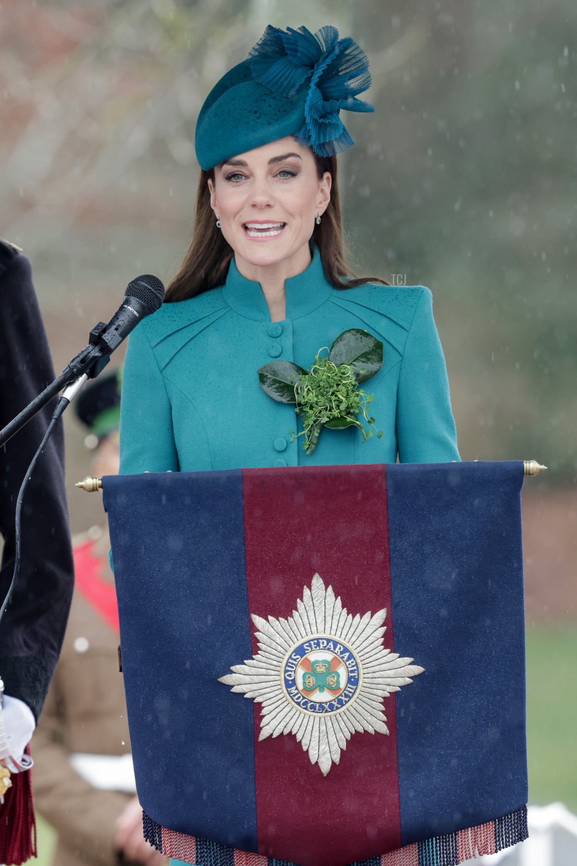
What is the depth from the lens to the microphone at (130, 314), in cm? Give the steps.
Edge pixels: (159, 279), (95, 344)
Actual span across the line of sight ≈ 9.3 cm
Apparent span = sqrt((159 - 95)^2 + (344 - 279)^2) = 91 px
Focal length ≈ 9490 px
Distance = focal length * actual span / apparent span = 9490 * 9.3 / 91 = 969.9 cm
